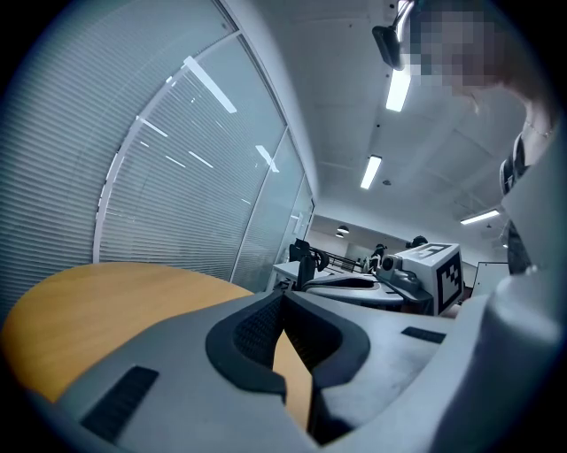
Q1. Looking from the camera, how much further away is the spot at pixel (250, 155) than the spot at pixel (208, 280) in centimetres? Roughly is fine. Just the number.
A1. 35

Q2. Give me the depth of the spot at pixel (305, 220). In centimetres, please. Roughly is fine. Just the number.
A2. 355

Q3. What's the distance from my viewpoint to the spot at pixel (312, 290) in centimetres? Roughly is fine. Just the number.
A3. 14

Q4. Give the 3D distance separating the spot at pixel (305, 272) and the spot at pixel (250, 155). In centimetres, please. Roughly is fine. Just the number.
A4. 104

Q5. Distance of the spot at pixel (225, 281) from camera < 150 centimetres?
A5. yes

